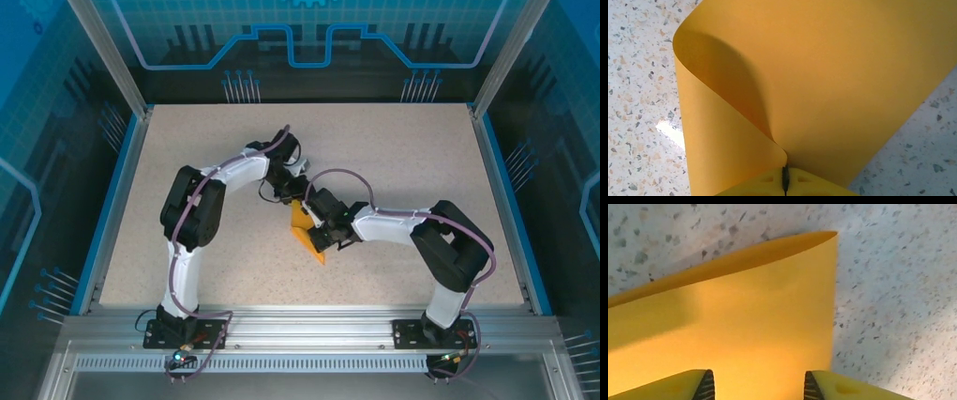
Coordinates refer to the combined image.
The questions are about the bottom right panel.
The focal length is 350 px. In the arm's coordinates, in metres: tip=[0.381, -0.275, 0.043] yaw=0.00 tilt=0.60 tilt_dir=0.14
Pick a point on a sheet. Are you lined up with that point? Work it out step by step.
Sheet: pixel (736, 323)
Spot straight below the gripper: (710, 333)
Offset right in the picture: about 0.010 m
Offset up in the picture: about 0.001 m
Picture right, in the arm's axes = (cos(yaw), sin(yaw)) = (cos(0.00), sin(0.00)) = (1.000, 0.000)
Picture up, in the arm's axes = (-sin(yaw), cos(yaw)) = (0.000, 1.000)
Move = offset right * picture right + offset up * picture up = 0.010 * (1.000, 0.000) + 0.001 * (0.000, 1.000) = (0.010, 0.001) m
Target = tip + move = (0.381, -0.275) + (0.010, 0.001) = (0.391, -0.274) m
Distance to move = sqrt(0.010^2 + 0.001^2) = 0.010 m
Lined up (within 0.02 m)? 0.010 < 0.02, so yes
